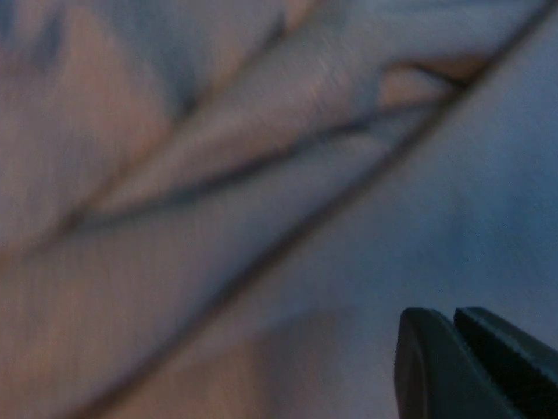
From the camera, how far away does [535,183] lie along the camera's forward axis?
0.590ft

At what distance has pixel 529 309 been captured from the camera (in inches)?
7.37

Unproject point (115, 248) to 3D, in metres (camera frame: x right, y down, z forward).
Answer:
(-0.045, 0.011, 0.142)

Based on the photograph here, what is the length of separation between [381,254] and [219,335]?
57mm

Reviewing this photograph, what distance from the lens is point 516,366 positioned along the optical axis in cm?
9.6

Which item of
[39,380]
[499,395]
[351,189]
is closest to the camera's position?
[499,395]

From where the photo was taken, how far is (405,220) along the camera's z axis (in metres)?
0.169

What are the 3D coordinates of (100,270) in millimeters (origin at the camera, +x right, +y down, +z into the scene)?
(-49, 17, 141)

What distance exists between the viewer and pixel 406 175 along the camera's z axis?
0.545ft

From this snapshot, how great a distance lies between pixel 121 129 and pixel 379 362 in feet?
0.355

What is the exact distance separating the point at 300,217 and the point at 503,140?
70 millimetres

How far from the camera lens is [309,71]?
15.1 centimetres

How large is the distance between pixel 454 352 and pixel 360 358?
0.076 meters

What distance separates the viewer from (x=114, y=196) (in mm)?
142

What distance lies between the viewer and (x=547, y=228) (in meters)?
0.184

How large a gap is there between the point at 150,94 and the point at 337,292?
83mm

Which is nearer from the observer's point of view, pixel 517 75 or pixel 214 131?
pixel 214 131

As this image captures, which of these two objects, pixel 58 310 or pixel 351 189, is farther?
pixel 351 189

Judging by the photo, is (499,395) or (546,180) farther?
(546,180)

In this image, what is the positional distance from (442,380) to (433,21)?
0.111 m

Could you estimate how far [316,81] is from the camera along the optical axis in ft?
0.497

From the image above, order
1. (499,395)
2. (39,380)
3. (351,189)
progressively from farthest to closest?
1. (351,189)
2. (39,380)
3. (499,395)

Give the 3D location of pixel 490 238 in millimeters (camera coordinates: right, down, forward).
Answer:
(69, 10, 179)
